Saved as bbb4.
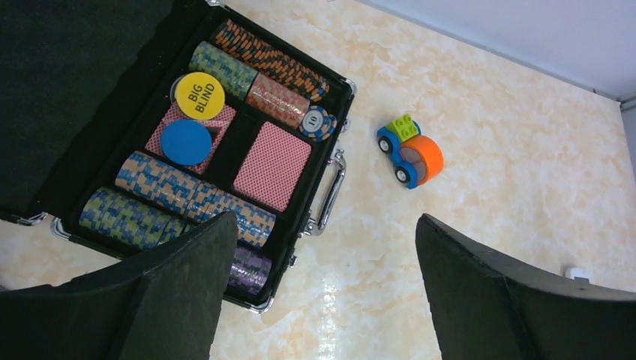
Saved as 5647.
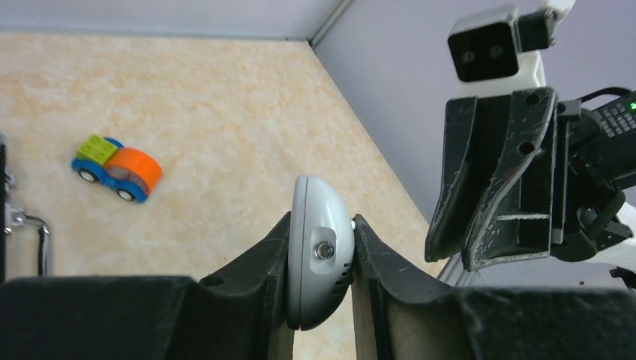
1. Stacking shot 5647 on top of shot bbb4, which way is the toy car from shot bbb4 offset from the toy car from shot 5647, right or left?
right
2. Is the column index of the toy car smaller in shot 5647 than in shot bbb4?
yes
